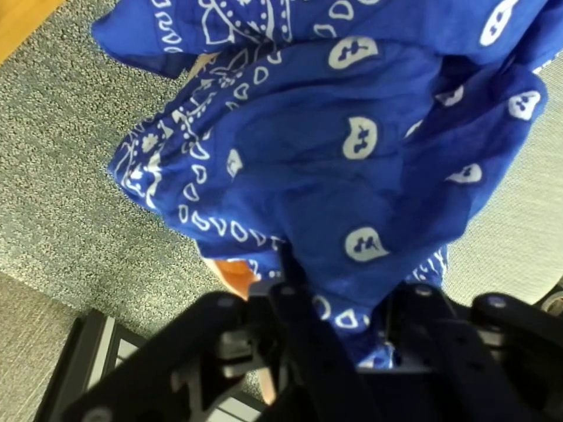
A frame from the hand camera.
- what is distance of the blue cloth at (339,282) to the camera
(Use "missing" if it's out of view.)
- About 13.2 centimeters.
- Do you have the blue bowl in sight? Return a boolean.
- false
